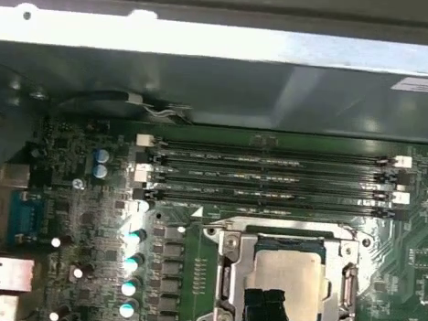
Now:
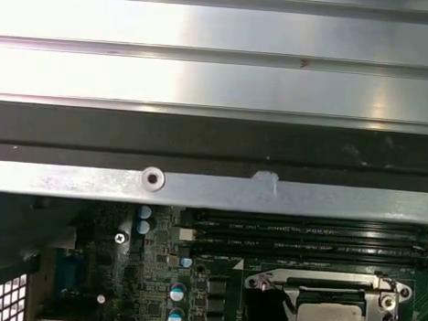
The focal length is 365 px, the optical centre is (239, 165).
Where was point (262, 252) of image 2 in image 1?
[222, 200]
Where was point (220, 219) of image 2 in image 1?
[178, 164]
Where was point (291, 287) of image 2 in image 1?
[249, 234]
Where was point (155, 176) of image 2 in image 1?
[29, 14]
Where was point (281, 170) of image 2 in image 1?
[159, 9]
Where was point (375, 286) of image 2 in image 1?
[336, 235]
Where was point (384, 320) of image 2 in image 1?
[344, 269]
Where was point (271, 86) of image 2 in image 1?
hidden
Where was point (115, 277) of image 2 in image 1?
[73, 223]
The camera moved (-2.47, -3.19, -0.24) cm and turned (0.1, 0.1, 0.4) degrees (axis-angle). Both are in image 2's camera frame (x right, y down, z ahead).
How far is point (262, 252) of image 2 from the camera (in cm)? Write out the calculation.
Match in image 1: (222, 200)
Lens distortion: small
Without the rotation = (222, 200) rotated by (-0.1, -0.1, -0.4) degrees = (222, 201)
Shift in y = 201 - 252 = -51 px
Pixels from centre = 201 - 165 = 36 px
Depth = (focal length · move down - pixels from centre · move ahead) / shift = (365 · (-3.19) - 36 · (-0.24)) / (-51) = (-1164.35 - (-8.64)) / (-51) = -1155.71 / (-51) = 22.7 cm
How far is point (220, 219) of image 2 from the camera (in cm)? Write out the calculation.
Match in image 1: (178, 164)
Lens distortion: small
Without the rotation = (178, 164) rotated by (-0.1, -0.1, -0.4) degrees = (177, 165)
Shift in y = 165 - 219 = -54 px
Pixels from centre = 165 - 165 = 0 px
Depth = (focal length · move down - pixels from centre · move ahead) / shift = (365 · (-3.19) - 0 · (-0.24)) / (-54) = (-1164.35 - 0) / (-54) = -1164.35 / (-54) = 21.6 cm
